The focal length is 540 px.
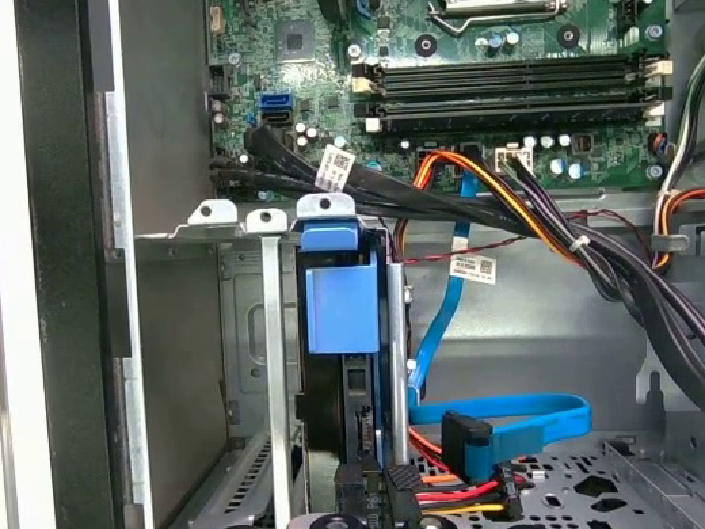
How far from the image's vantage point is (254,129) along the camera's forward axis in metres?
0.26

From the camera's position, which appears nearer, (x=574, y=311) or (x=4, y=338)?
(x=574, y=311)

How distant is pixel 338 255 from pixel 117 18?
0.304 ft

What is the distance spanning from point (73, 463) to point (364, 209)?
149 millimetres

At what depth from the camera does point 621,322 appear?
31.3 centimetres

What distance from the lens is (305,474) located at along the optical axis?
0.17 m

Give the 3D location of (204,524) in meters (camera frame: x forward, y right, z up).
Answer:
(0.206, -0.059, -0.103)

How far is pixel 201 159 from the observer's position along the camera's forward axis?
281 millimetres

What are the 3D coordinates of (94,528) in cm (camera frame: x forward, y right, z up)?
(15.1, -7.5, -7.7)

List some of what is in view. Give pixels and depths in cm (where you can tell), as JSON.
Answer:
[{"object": "drive cage", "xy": [248, 343], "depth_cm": 31.9}, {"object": "disk", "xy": [346, 356], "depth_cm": 16.7}, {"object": "blue flat data cable", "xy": [547, 423]}]

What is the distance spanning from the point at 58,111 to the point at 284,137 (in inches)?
6.02

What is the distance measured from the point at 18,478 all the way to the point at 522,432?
1.087 feet

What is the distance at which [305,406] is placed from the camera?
16.8 cm

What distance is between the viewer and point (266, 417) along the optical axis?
316 millimetres

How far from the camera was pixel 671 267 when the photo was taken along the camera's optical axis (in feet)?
0.89

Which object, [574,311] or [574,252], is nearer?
[574,252]

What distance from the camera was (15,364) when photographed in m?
0.34

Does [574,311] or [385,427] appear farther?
[574,311]
